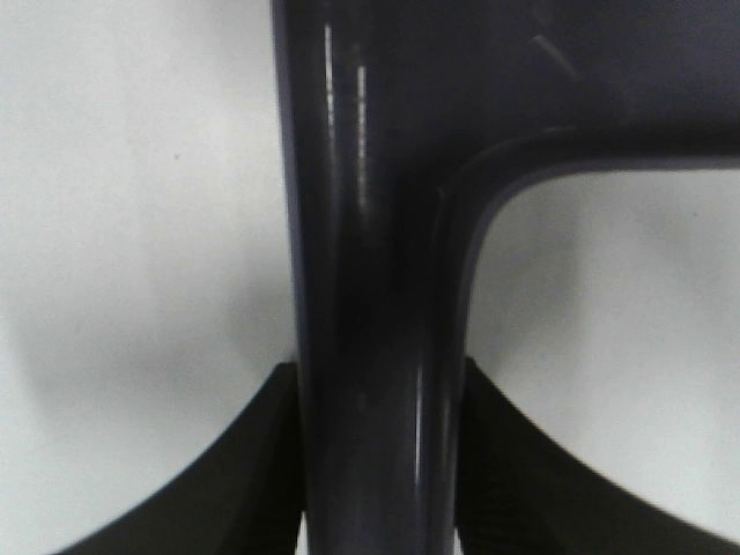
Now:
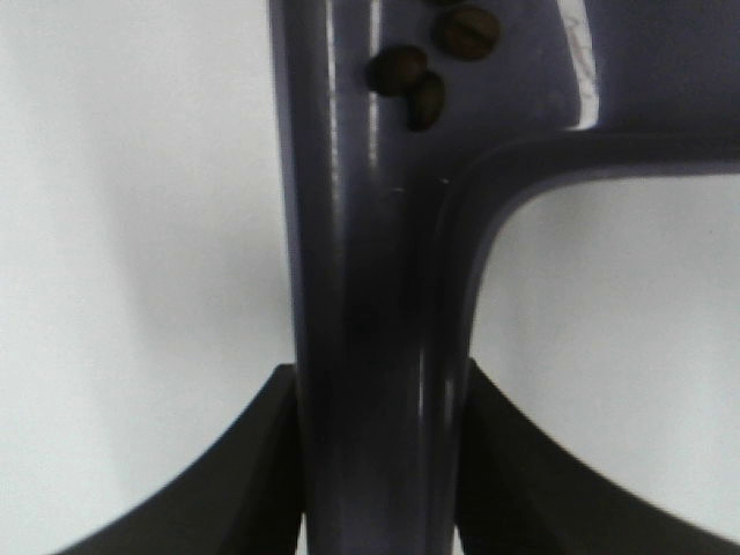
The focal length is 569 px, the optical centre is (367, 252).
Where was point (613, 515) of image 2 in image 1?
on the gripper
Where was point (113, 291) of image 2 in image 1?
out of view
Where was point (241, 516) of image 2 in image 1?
on the gripper
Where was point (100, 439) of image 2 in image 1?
out of view
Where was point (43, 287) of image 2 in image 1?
out of view
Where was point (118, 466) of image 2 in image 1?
out of view
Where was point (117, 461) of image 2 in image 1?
out of view
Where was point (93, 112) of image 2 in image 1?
out of view
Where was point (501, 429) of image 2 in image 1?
on the gripper
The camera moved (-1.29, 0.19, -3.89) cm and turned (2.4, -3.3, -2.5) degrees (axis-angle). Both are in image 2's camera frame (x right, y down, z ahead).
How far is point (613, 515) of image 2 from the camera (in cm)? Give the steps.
Match in image 1: it moves with the camera, so can't triangulate
Depth ≈ 6.5 cm
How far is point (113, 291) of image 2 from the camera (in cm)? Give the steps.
Match in image 1: out of view, so can't triangulate
Depth ≈ 15.1 cm
